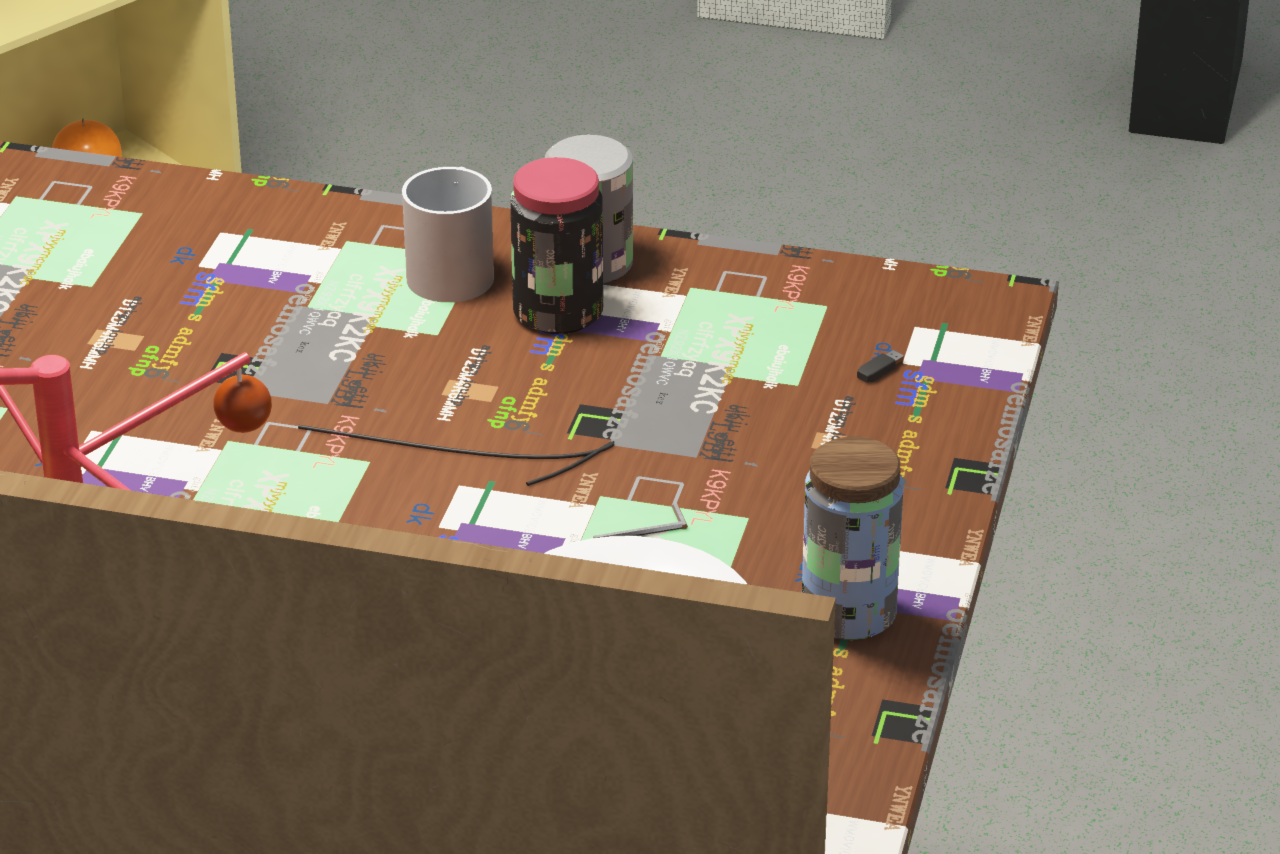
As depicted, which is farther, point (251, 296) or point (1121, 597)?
point (1121, 597)

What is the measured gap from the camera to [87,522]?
1857mm

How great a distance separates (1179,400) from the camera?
14.149 ft

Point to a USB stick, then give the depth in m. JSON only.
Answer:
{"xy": [879, 366], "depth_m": 2.826}

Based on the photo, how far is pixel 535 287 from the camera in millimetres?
2852

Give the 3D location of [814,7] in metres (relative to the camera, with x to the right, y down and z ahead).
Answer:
(0.255, -0.612, 5.054)

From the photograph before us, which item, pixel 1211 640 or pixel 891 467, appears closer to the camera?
pixel 891 467

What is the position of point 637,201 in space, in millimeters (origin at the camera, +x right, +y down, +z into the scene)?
(-3, -306, 4697)

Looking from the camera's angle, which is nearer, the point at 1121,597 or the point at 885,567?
the point at 885,567

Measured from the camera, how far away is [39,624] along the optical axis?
1909 millimetres

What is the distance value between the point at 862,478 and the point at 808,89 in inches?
99.33

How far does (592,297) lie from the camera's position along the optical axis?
287.0 centimetres

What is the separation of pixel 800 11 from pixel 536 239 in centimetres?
230.7

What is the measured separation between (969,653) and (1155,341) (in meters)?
0.691

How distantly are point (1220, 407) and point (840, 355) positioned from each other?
154.8 cm

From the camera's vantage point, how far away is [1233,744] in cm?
377.9

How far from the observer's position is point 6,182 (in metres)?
3.078

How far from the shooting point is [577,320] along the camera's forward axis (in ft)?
9.419
